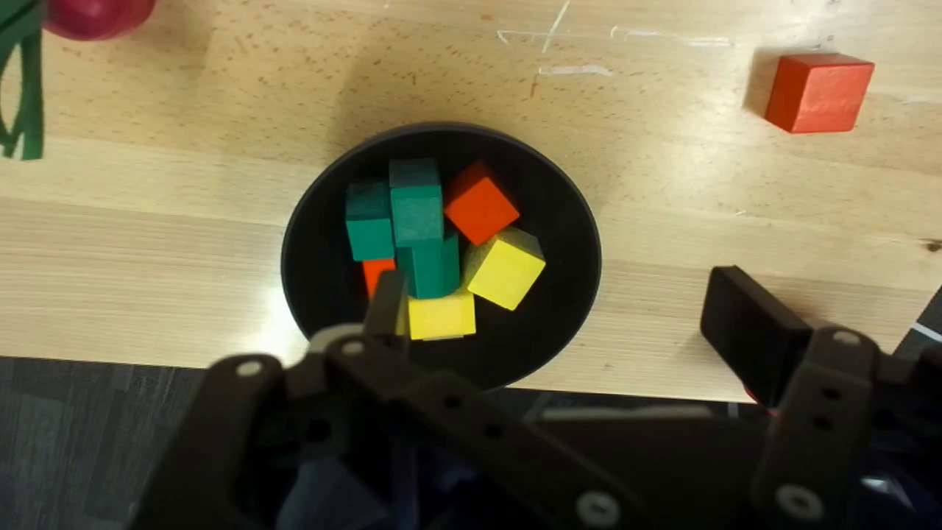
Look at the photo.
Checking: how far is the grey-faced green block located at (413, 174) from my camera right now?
approx. 29.7cm

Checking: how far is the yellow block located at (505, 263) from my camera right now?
approx. 30.6cm

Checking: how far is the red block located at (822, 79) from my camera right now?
approx. 28.5cm

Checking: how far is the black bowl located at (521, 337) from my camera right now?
approx. 33.6cm

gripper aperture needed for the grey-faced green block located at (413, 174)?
approx. 2.6cm

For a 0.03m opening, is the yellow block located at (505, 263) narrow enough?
nope

